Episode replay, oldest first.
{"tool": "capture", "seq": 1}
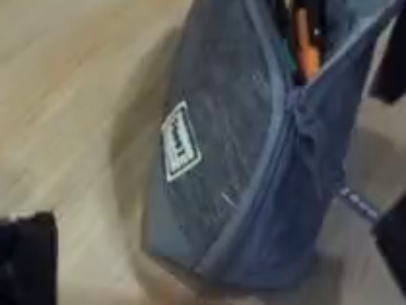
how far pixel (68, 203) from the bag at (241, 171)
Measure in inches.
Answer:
about 3.8 in
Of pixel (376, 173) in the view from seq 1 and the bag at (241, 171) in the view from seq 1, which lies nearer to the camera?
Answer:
the bag at (241, 171) in the view from seq 1
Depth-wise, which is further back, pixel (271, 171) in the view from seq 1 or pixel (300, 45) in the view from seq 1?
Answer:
pixel (300, 45) in the view from seq 1
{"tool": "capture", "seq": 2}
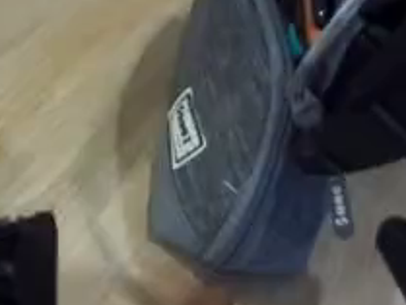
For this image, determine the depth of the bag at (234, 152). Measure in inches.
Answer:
about 12.1 in
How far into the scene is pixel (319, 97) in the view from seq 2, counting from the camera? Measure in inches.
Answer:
about 11.8 in
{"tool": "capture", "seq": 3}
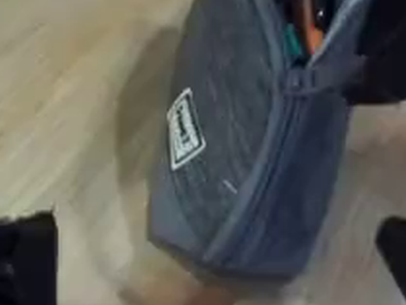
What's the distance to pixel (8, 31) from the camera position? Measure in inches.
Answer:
about 16.4 in
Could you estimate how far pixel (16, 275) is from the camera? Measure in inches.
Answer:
about 5.2 in
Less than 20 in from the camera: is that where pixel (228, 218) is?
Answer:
yes
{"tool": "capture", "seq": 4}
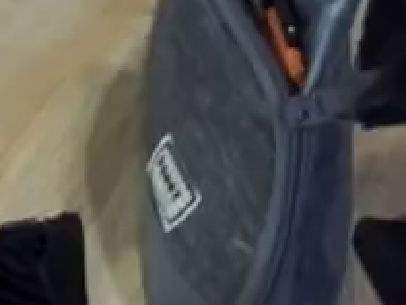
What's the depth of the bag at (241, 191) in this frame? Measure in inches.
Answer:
about 10.2 in
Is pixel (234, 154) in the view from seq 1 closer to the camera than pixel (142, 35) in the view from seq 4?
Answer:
yes
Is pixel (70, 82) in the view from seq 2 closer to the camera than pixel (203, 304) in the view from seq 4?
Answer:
no
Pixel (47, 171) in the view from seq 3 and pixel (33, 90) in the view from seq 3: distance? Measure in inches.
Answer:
about 2.4 in
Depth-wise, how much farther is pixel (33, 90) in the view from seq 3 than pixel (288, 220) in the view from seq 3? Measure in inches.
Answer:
about 2.9 in
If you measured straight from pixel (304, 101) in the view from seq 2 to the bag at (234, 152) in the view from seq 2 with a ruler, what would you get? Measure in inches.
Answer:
about 1.4 in
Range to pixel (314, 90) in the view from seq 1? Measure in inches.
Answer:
about 12.3 in
